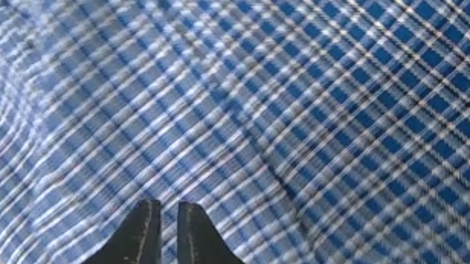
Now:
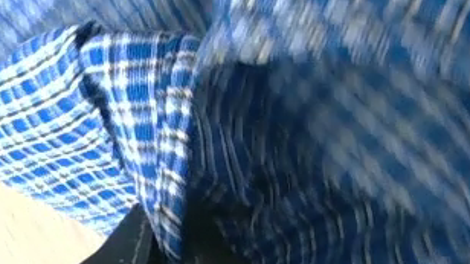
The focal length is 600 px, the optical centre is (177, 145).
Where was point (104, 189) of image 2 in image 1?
out of view
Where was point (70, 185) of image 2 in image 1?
out of view
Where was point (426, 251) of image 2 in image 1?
out of view
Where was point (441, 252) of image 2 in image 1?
out of view
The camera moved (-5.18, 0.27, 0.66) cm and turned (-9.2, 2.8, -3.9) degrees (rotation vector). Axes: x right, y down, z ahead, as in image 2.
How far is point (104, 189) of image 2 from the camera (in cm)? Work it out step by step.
In image 1: out of view, so can't triangulate
Estimated depth ~ 17.9 cm
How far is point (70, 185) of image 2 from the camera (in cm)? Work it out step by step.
In image 1: out of view, so can't triangulate
Estimated depth ~ 18.4 cm
